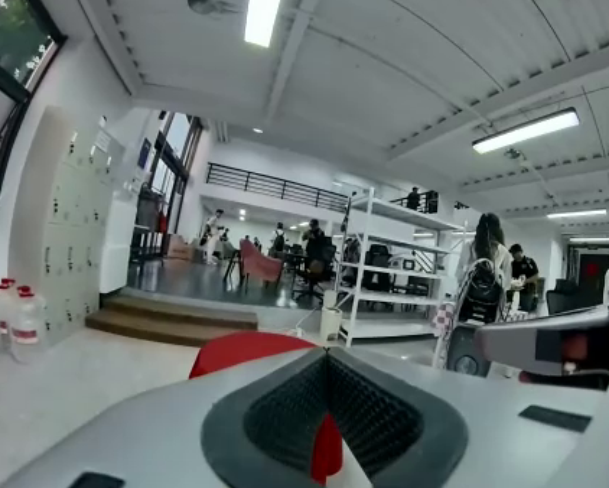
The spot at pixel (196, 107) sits 242 centimetres from the camera.
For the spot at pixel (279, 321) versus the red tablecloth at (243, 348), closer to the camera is the red tablecloth at (243, 348).
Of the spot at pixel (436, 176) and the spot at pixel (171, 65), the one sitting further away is the spot at pixel (436, 176).
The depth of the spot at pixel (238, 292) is 330 centimetres.
